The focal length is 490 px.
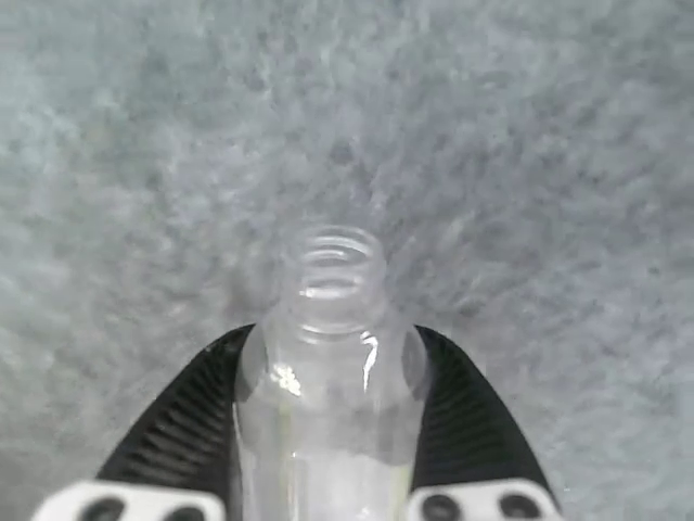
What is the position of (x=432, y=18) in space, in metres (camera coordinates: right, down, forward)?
(0.017, -0.056, 0.114)

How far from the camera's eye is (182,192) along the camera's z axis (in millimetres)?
134

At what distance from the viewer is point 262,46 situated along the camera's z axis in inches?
4.64

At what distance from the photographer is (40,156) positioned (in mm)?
132

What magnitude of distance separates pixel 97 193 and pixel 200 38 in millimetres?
52

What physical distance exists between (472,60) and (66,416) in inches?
6.84

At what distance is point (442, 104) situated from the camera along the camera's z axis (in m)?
0.122

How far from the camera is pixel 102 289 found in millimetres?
149

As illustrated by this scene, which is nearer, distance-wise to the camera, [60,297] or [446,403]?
[446,403]

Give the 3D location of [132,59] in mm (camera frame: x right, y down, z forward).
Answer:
(-55, -50, 120)

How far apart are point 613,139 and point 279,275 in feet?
0.307

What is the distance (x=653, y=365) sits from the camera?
0.150m

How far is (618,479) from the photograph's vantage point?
6.69 inches

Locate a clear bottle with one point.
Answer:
(331, 293)

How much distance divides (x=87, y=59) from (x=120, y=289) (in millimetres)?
65

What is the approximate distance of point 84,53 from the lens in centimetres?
12.0

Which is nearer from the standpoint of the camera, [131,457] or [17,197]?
[131,457]
